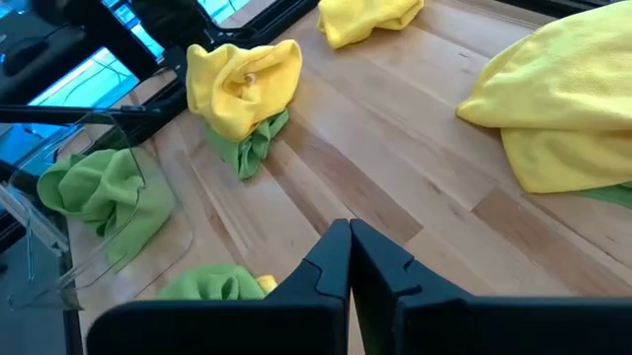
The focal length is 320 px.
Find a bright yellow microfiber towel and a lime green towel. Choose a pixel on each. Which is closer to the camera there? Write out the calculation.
Bright yellow microfiber towel: pixel (242, 80), depth ≈ 43.5 cm
Lime green towel: pixel (218, 282), depth ≈ 32.4 cm
Compare the depths: 32.4 < 43.5
Answer: lime green towel
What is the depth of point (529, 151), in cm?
30.3
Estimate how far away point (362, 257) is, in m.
0.082
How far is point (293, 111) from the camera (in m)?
0.484
